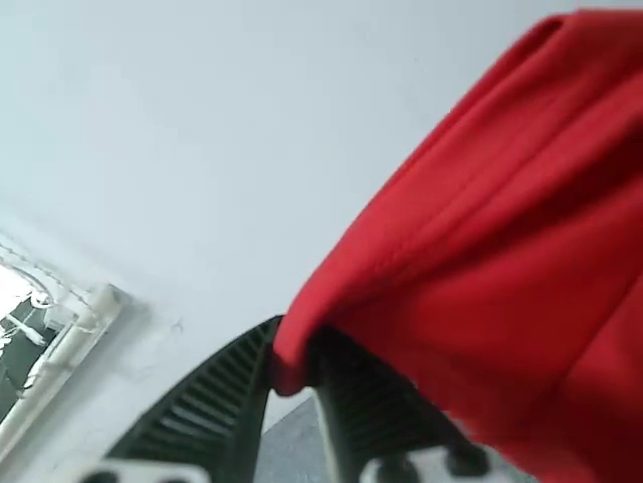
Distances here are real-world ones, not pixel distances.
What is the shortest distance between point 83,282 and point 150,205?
122 mm

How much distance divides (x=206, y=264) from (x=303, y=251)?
4.34 inches

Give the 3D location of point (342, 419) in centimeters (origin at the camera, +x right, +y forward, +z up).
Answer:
(0.4, 9.0, -3.5)

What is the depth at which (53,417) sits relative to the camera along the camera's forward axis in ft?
1.88

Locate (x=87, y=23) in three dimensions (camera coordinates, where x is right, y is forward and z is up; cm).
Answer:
(-20.9, 40.9, 19.7)

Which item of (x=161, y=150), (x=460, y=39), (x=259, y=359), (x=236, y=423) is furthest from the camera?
(x=161, y=150)

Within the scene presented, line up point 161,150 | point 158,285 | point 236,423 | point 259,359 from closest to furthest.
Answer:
1. point 236,423
2. point 259,359
3. point 161,150
4. point 158,285

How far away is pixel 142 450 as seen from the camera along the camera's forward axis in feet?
0.26

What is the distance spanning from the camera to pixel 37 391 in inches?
20.20

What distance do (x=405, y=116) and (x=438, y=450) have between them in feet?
1.29

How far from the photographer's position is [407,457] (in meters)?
0.08

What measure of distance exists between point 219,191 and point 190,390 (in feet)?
1.28

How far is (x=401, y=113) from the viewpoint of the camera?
433 millimetres

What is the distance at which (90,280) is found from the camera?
19.90 inches

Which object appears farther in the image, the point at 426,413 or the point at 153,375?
the point at 153,375

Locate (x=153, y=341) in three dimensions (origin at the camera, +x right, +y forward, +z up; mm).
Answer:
(-199, 543, -118)

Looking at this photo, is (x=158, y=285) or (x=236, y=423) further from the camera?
(x=158, y=285)

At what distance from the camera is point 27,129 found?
0.44m

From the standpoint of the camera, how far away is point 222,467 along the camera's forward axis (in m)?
0.08

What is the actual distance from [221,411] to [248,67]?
0.39 meters

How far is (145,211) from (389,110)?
0.27 m

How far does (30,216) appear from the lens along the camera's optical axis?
0.47 metres
